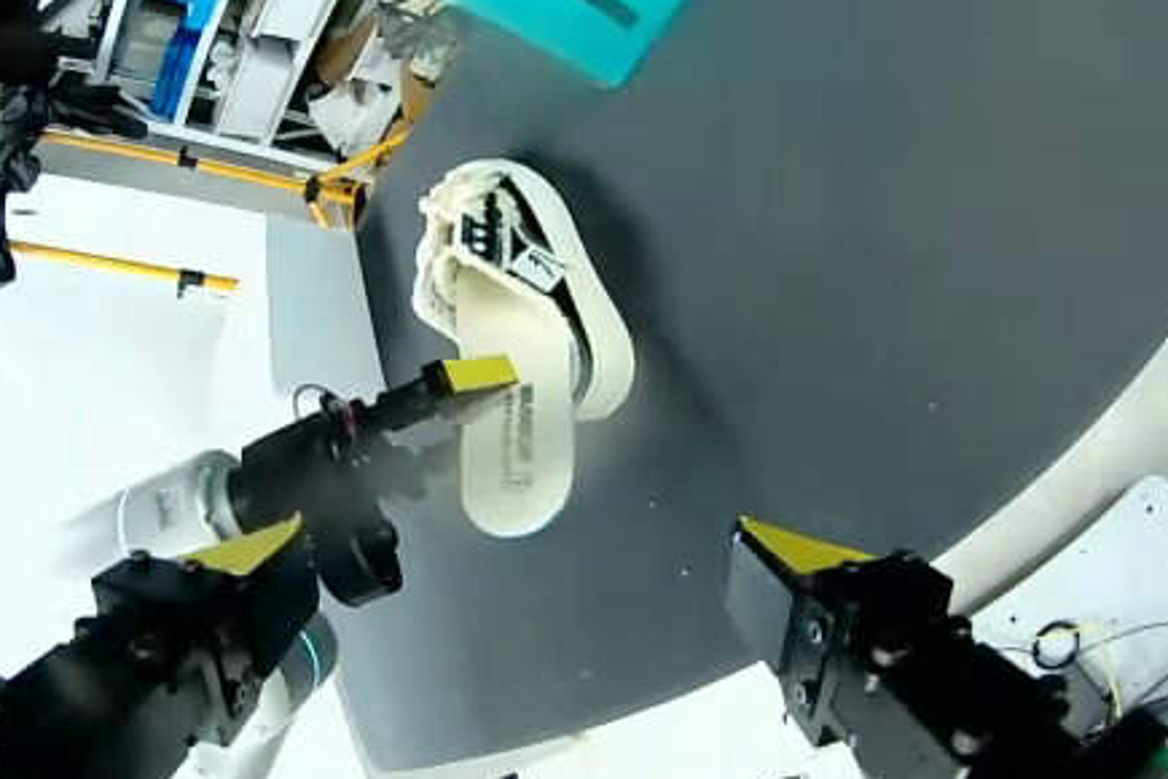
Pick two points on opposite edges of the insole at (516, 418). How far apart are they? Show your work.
Physical size ≈ 15.4 cm
Edge pixels: (510, 291), (522, 533)
Size in the image = √((522 - 510)² + (533 - 291)²) = 242 px
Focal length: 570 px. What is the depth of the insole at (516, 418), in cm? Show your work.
Depth = focal length · physical size / size in the image = 570 · 15.4 / 242 = 36.3 cm
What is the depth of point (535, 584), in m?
0.415
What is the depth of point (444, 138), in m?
0.621
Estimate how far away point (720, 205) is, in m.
0.334
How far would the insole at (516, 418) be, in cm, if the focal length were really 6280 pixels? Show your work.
Depth = focal length · physical size / size in the image = 6280 · 15.4 / 242 = 399.6 cm
